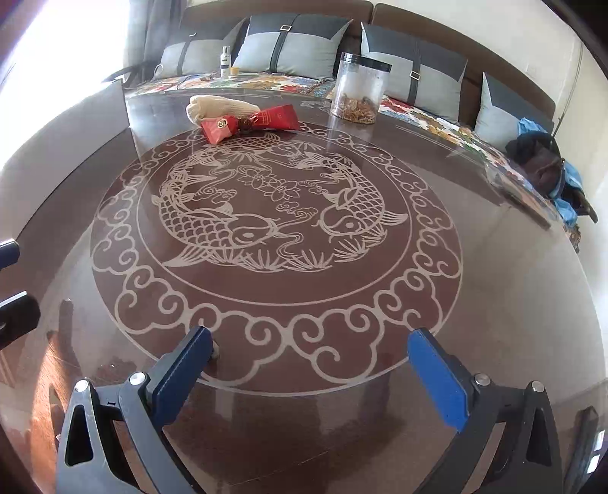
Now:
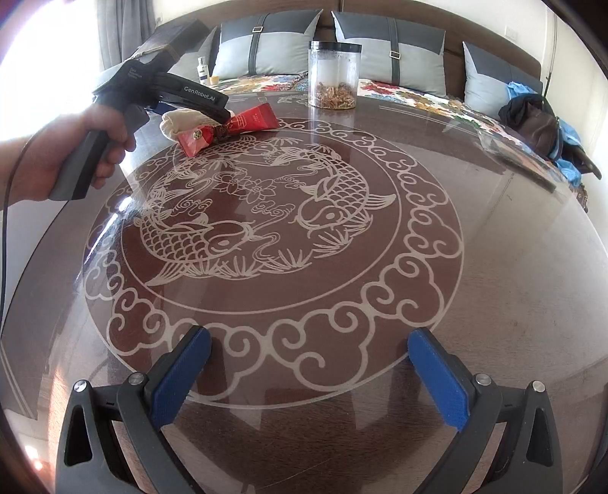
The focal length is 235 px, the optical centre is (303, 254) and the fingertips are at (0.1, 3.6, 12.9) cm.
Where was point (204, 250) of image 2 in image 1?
[228, 239]
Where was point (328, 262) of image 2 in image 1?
[346, 267]
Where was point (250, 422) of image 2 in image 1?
[267, 408]
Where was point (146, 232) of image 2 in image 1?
[165, 212]
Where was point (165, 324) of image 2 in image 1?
[183, 306]
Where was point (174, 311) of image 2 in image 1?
[194, 294]
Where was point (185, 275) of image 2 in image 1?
[207, 261]
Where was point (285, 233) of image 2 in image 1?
[308, 234]
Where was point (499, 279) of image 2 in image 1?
[489, 302]
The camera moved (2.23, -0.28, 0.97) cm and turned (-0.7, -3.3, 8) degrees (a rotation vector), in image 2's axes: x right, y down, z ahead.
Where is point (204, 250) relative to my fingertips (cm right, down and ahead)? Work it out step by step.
Match in image 1: (228, 239)
Lens distortion: too large to triangulate
Depth by eye ~ 14.5 cm
Right of the camera ~ -6.5 cm
Down from the camera ~ -0.3 cm
From the fingertips = (right, down, depth) - fingertips = (-6.5, -0.3, 14.5) - (0.1, 3.6, 12.9) = (-6.6, -3.9, 1.6) cm
Is that point where the fingertips would close? no
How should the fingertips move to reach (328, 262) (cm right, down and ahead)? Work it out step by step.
Match in image 1: (346, 267)
Lens distortion: small
Corrected for the turn = (346, 267) rotated by (0.7, 3.3, -8) degrees = (361, 257)
Disparity in x = 361 - 328 = 33 px
Pixels from centre = 361 - 303 = 58 px
Depth = (focal length * move right - pixels from centre * move ahead) / disparity = (235 * 2.23 - 58 * 0.97) / 33 = (524.05 - 56.26) / 33 = 467.79 / 33 = 14.2 cm
Right of the camera = (x - centre x) * depth / focal length = (328 - 303) * 14.2 / 235 = 1.5 cm
Down from the camera = (y - centre y) * depth / focal length = (262 - 254) * 14.2 / 235 = 0.5 cm
From the fingertips = (right, down, depth) - fingertips = (1.5, 0.5, 14.2) - (0.1, 3.6, 12.9) = (1.4, -3.1, 1.3) cm
Is that point where the fingertips would close? no
